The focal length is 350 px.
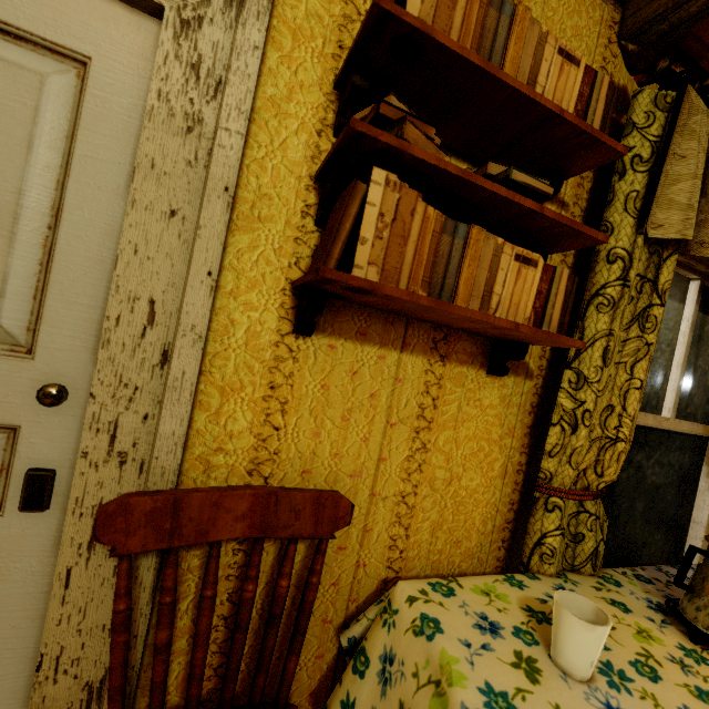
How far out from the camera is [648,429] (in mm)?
1670

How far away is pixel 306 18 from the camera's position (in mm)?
921

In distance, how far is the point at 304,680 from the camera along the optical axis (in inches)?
42.5

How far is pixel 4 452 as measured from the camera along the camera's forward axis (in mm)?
833

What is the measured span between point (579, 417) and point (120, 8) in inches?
65.8

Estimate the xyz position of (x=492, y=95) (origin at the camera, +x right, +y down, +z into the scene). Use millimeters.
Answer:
(339, -635, 870)

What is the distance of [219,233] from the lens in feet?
2.76

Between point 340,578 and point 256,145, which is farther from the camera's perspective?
point 340,578

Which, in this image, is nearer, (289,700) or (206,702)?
(206,702)

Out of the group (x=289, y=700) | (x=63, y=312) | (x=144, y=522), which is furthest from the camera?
(x=289, y=700)

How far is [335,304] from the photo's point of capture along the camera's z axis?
1.01 metres

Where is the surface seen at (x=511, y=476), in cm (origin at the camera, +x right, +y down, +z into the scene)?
(58, 45, 131)

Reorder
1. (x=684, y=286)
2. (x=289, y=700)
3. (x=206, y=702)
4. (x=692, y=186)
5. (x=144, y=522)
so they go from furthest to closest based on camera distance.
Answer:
(x=684, y=286) → (x=692, y=186) → (x=289, y=700) → (x=206, y=702) → (x=144, y=522)

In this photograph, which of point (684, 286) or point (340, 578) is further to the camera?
point (684, 286)

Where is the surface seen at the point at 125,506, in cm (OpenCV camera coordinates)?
(-45, 30, 70)

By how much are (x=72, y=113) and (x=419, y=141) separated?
0.81m

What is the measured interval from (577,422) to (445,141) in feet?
3.25

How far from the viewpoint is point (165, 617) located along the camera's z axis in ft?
2.44

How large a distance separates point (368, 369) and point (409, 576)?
72cm

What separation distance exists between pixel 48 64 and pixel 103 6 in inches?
7.3

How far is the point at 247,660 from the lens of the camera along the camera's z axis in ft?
3.32

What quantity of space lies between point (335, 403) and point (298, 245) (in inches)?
18.0

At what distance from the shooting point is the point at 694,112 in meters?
1.17
